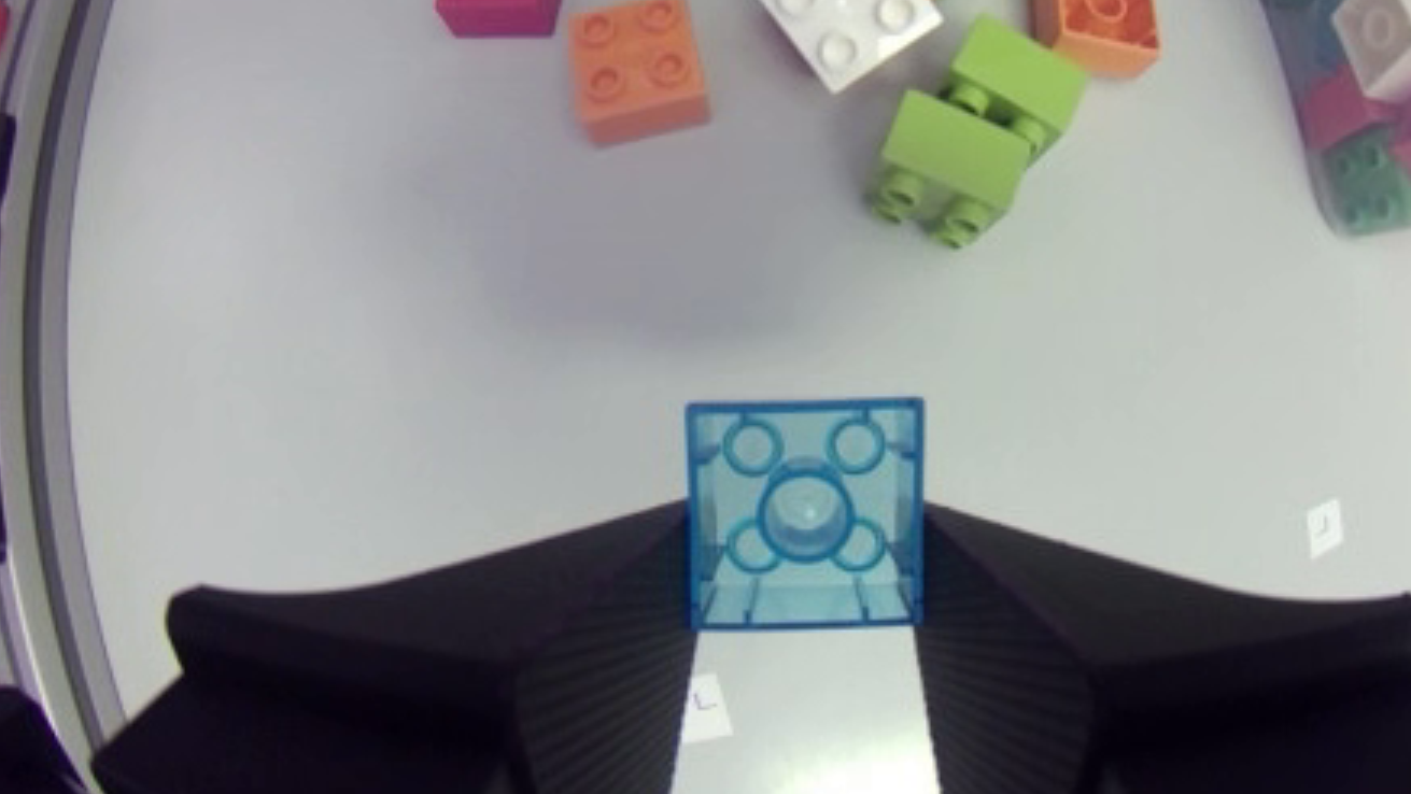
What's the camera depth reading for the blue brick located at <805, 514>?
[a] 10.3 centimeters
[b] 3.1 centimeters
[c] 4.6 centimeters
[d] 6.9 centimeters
a
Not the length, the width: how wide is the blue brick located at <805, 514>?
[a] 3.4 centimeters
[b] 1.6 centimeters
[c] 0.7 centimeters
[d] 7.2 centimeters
a
